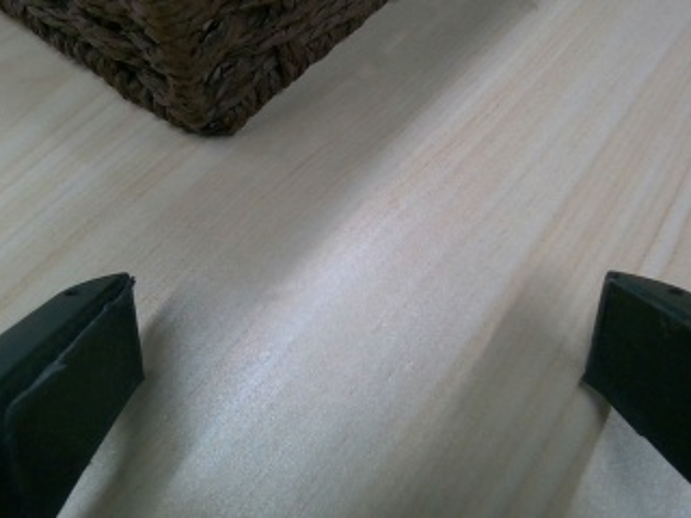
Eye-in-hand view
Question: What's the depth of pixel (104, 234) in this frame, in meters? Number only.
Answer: 0.116

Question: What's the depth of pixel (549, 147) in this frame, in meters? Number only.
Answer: 0.132

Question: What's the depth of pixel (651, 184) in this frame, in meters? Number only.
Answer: 0.127

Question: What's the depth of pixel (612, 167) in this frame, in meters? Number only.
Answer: 0.130

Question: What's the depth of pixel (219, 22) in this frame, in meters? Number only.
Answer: 0.105

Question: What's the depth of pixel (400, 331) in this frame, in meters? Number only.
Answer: 0.107

